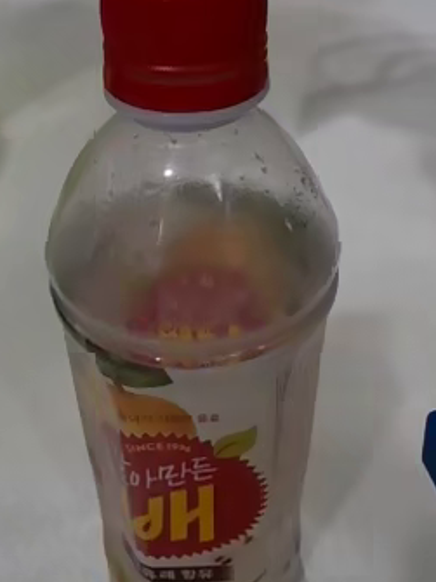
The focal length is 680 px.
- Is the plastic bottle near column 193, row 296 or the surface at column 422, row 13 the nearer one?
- The plastic bottle near column 193, row 296 is nearer the lens.
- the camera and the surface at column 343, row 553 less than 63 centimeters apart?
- Yes.
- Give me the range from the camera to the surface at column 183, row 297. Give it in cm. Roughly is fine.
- Roughly 13 centimeters from the viewpoint.
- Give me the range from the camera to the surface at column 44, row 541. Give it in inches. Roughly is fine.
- About 10 inches.
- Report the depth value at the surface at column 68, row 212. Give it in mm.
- About 141 millimeters from the camera.
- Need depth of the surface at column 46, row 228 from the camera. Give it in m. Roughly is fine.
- Close to 0.40 meters.
